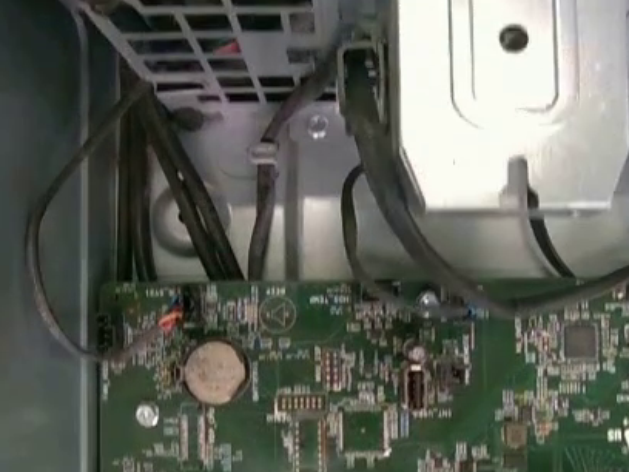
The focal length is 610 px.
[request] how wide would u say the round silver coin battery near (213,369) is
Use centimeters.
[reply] 2.1 centimeters.
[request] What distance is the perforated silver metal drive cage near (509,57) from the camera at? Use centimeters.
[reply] 12.6 centimeters.
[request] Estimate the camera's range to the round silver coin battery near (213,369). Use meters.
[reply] 0.199 meters.
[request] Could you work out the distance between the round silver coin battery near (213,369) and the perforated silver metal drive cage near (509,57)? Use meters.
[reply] 0.129 meters.
